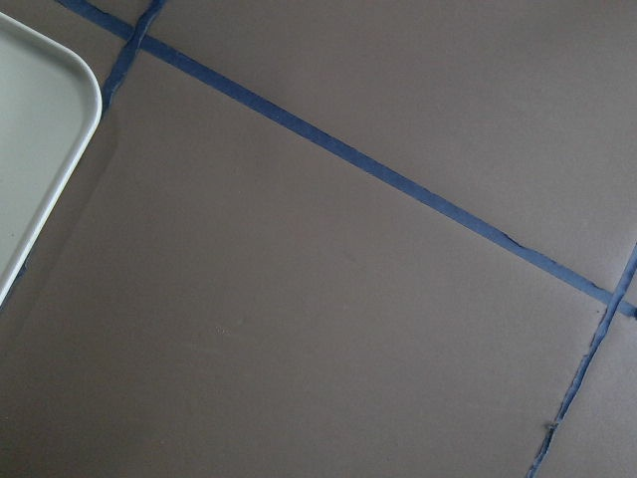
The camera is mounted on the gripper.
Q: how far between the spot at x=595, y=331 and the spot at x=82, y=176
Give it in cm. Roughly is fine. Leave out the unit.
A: 39
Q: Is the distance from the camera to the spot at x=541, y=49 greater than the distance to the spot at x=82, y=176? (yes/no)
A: Yes.
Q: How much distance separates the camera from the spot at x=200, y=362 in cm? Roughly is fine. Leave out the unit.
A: 31
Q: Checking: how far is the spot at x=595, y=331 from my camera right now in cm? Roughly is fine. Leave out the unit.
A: 37
